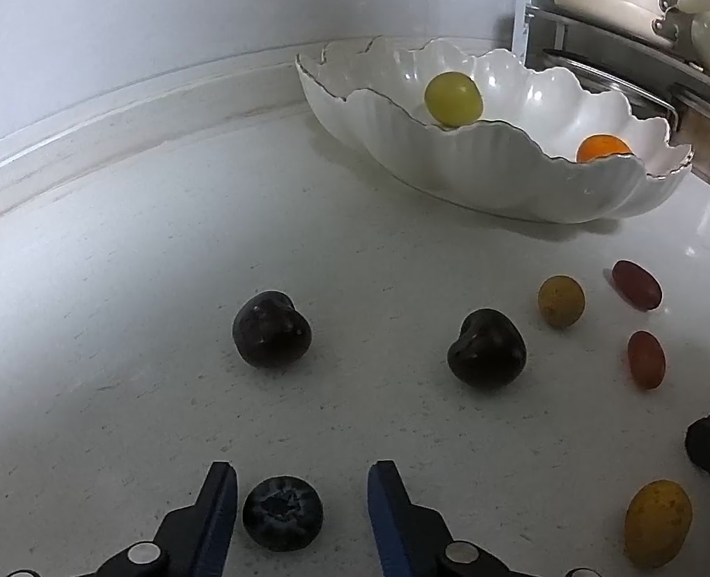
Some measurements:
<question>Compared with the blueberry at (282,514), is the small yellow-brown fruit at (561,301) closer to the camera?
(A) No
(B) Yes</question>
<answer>A</answer>
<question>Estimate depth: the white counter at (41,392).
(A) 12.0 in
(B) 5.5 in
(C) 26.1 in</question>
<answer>B</answer>
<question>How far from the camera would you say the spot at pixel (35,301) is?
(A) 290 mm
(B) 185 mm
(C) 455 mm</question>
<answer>B</answer>
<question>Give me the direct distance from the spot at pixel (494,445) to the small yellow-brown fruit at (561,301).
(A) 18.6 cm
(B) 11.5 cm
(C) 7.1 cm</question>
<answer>C</answer>
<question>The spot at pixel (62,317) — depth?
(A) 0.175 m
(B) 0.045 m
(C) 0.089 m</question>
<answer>A</answer>
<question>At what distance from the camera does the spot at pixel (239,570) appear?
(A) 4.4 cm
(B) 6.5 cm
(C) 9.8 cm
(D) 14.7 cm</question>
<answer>C</answer>
